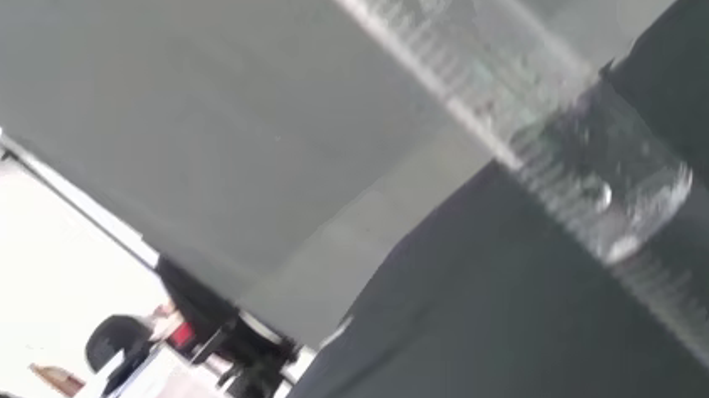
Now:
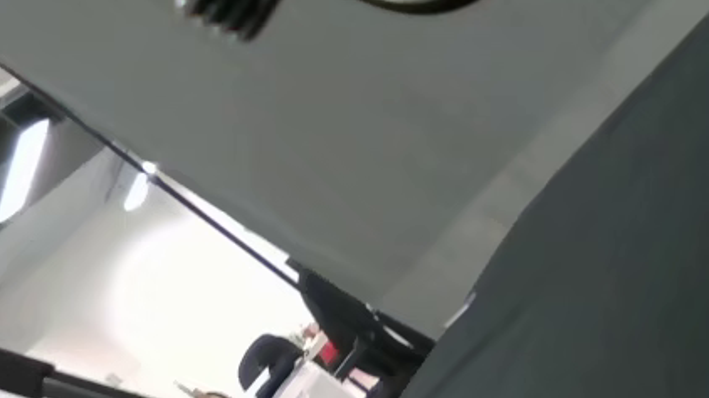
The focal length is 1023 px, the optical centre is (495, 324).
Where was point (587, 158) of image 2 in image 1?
[462, 203]
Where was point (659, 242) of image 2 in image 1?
[522, 319]
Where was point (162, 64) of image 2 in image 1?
[35, 44]
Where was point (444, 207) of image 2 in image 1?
[317, 211]
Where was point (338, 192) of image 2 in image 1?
[211, 187]
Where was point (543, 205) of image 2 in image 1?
[419, 241]
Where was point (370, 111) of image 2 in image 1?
[249, 112]
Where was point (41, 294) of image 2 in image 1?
out of view
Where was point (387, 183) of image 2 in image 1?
[261, 183]
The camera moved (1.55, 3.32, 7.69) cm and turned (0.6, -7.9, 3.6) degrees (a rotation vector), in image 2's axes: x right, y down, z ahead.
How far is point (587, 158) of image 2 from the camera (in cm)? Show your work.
Same point in image 1: (462, 203)
Lens distortion: small
Without the rotation = (462, 203) rotated by (-0.6, 7.9, -3.6) degrees = (596, 211)
Disparity in y = 211 − 158 = 53 px
Pixels from centre = 211 − 324 = -113 px
Depth = (focal length × move down − pixels from centre × move ahead) ÷ disparity = (1023 × 3.32 − (-113) × 7.69) ÷ 53 = (3396.36 − (-868.97)) ÷ 53 = 4265.33 ÷ 53 = 80.5 cm
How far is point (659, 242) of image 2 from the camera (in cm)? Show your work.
Same point in image 1: (522, 319)
Lens distortion: small
Without the rotation = (522, 319) rotated by (-0.6, 7.9, -3.6) degrees = (664, 324)
Disparity in y = 324 − 242 = 82 px
Pixels from centre = 324 − 324 = 0 px
Depth = (focal length × move down − pixels from centre × move ahead) ÷ disparity = (1023 × 3.32 − 0 × 7.69) ÷ 82 = (3396.36 − 0) ÷ 82 = 3396.36 ÷ 82 = 41.4 cm
